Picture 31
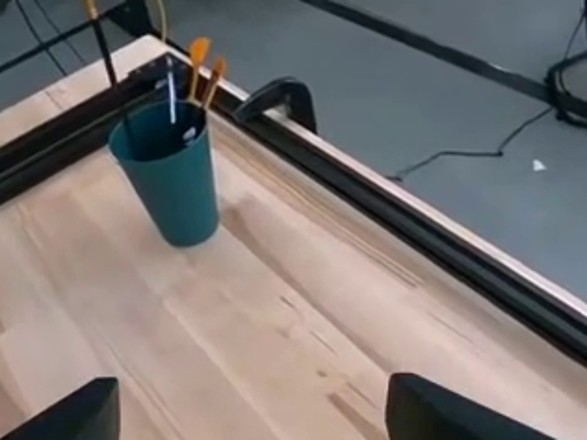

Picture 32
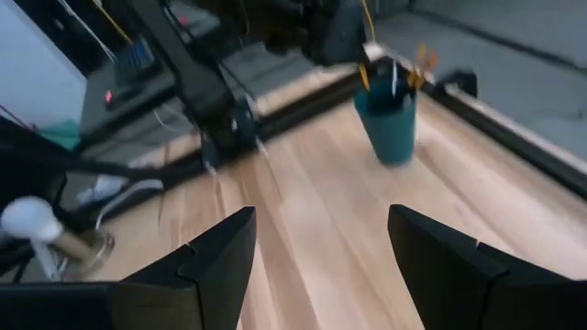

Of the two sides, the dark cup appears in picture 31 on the left.
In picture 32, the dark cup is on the right.
